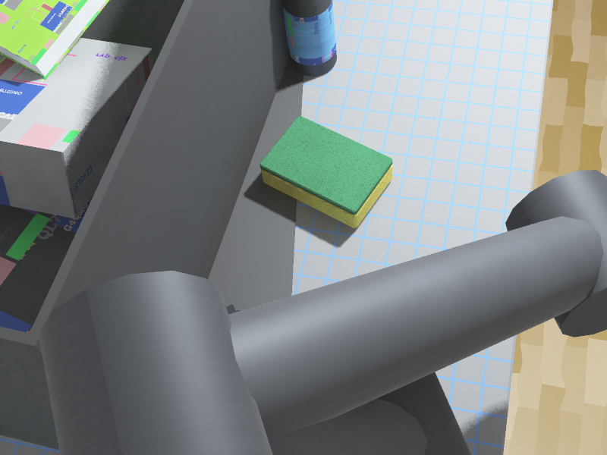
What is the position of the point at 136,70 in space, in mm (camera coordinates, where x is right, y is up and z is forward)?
(-142, 134, 753)

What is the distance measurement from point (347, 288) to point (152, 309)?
4.13 inches

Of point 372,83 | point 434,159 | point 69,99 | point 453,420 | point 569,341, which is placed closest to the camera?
point 453,420

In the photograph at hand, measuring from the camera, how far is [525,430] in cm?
142.1

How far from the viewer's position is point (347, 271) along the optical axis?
713 mm

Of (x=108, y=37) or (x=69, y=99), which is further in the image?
(x=108, y=37)

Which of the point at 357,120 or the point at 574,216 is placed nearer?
the point at 574,216

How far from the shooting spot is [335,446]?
0.37 metres

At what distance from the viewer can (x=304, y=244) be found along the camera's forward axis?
0.73m

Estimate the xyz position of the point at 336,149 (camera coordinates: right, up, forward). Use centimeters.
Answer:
(2.8, 6.5, 74.2)

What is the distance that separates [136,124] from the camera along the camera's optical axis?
1.728ft

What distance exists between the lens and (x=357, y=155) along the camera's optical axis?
0.74 meters

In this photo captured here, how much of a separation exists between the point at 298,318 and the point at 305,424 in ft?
0.14

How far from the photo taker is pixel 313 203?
73.7 centimetres

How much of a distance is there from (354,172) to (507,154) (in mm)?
139

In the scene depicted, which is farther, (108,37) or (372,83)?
(108,37)

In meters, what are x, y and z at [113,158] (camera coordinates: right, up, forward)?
(-0.111, 0.041, 0.515)

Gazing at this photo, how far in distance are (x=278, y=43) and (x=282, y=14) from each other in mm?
26

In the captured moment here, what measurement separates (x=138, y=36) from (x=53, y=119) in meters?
0.21

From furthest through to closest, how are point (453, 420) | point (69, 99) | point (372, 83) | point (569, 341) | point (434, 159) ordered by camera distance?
point (569, 341) > point (372, 83) > point (434, 159) > point (69, 99) > point (453, 420)

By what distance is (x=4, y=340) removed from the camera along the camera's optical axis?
461mm

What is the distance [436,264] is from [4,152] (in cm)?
38.9

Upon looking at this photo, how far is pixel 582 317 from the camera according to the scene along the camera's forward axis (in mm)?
526
